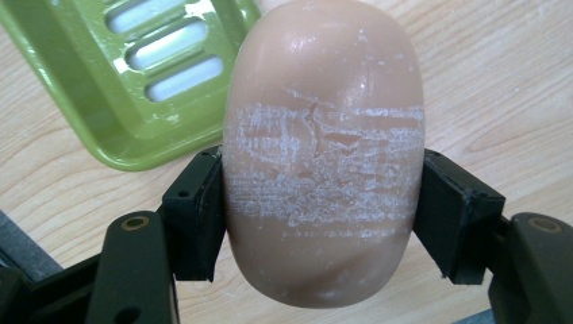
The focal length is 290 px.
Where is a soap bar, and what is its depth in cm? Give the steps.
Pixel: (323, 132)
Edges: (223, 153), (422, 153)
Size in the image = 422 - 223 = 199 px
Physical size ≈ 4.9 cm
Distance = focal length × physical size / size in the image = 290 × 4.9 / 199 = 7.1 cm
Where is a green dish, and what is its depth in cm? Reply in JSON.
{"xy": [142, 123], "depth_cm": 15.0}
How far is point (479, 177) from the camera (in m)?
0.17
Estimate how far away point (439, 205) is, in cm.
7.3
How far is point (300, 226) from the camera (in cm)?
7.1
